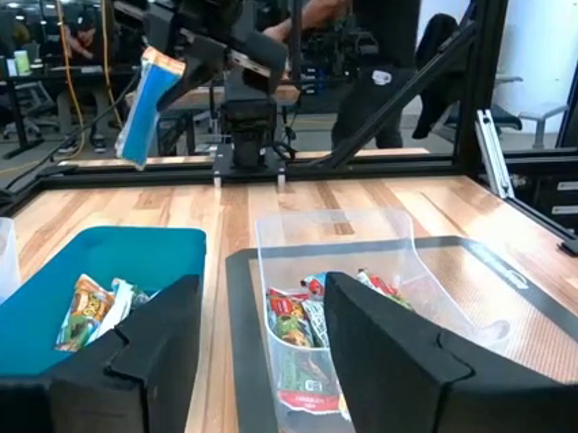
can u tell if the teal bin @ <148, 255> is left or right of gripper
=> I'd say left.
The teal bin @ <148, 255>: how far in front of the fingers, along the direction the hand points?
=> About 30.1 centimetres.
